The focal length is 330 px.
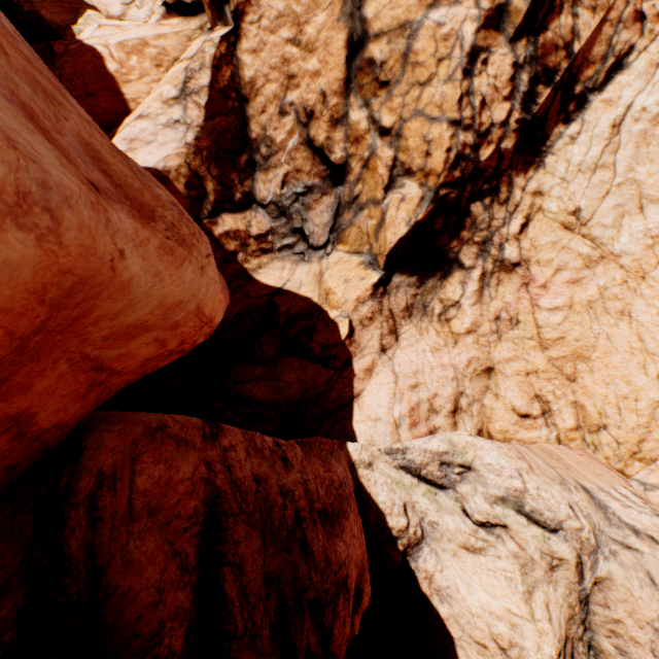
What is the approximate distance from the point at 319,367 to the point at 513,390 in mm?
7637

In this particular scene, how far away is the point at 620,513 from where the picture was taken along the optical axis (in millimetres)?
8875

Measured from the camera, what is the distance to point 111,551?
16.6 ft

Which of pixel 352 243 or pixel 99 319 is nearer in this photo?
pixel 99 319

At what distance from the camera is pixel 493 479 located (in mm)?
9367

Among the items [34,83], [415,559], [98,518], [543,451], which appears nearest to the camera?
[34,83]

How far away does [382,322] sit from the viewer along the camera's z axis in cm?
1342

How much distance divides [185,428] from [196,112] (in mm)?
12844

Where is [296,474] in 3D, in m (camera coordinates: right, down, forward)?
(-0.77, 3.33, 7.57)

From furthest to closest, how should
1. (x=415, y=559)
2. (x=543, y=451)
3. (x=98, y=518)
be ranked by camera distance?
(x=543, y=451) → (x=415, y=559) → (x=98, y=518)

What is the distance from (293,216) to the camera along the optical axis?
51.9 ft

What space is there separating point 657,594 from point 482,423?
605 centimetres

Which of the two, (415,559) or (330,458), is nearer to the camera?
(330,458)

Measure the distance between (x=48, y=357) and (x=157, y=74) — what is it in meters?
18.3

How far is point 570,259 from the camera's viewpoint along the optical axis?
13.3 meters

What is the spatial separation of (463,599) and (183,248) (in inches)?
429

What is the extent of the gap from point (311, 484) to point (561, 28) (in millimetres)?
17276

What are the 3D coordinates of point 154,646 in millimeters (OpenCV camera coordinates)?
(-2429, 4407, 4586)

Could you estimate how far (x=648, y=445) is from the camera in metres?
12.3

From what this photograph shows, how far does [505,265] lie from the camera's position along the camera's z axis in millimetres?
13180

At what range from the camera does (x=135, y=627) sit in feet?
15.1

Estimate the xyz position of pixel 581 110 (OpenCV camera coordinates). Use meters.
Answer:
(9.89, -8.60, 12.95)

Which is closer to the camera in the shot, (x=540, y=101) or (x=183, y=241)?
(x=183, y=241)
